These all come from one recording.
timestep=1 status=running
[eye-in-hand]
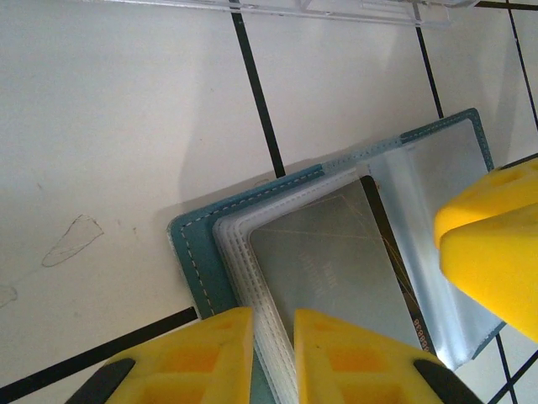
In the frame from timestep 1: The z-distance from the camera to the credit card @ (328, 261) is 10.8 cm.
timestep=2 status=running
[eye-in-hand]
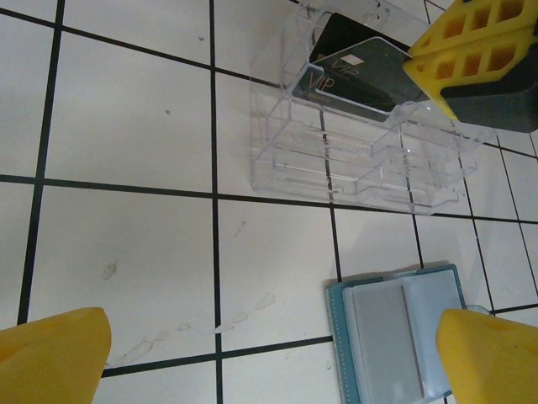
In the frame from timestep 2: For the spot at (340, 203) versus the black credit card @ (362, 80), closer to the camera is the black credit card @ (362, 80).
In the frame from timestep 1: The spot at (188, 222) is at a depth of 9.5 cm.
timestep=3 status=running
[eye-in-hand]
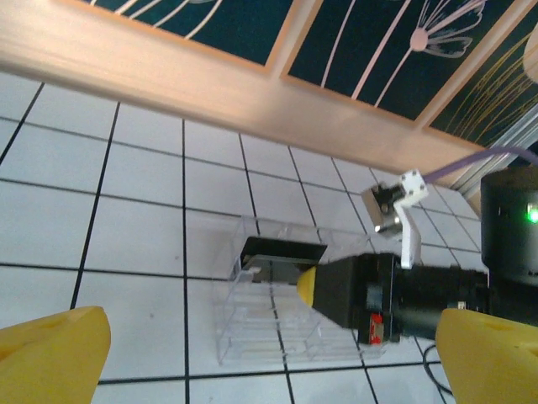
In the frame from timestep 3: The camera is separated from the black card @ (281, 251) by 30.6 cm.
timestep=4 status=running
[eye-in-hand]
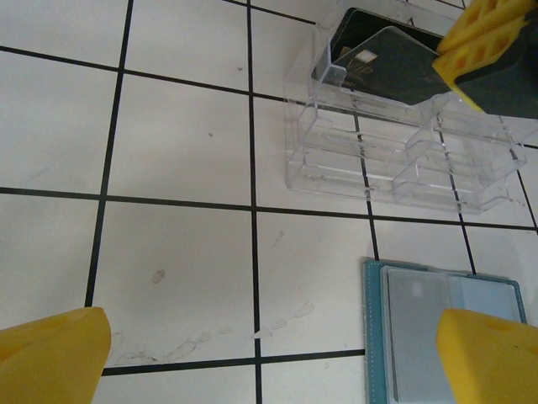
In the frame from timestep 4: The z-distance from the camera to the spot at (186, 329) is 19.9 cm.
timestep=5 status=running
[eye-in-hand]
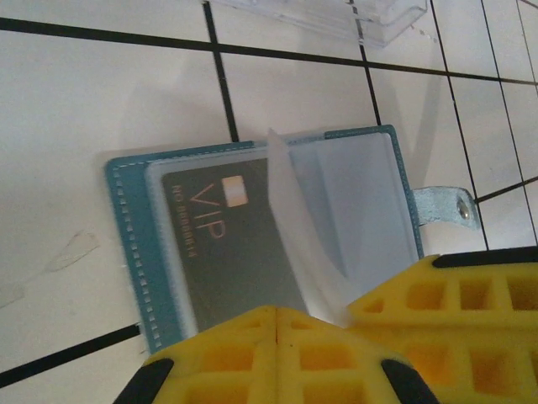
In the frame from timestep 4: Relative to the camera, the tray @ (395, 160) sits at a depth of 30.0 cm.
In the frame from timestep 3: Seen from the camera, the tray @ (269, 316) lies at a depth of 36.3 cm.
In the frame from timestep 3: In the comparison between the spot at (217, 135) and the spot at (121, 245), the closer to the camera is the spot at (121, 245).
